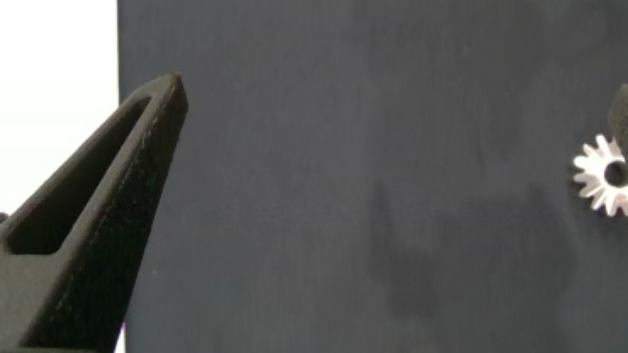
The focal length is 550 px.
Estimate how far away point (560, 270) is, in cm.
35.5
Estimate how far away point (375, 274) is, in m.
0.38
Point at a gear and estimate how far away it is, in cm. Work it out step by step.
Position in the image: (615, 197)
Endpoints: (589, 146), (616, 210)
Span in pixels = √((616 - 589)² + (210 - 146)²) = 69 px
Actual span ≈ 4.2 cm
Distance = focal length · actual span / span in pixels = 550 · 4.2 / 69 = 33.5 cm
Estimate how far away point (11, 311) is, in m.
0.07
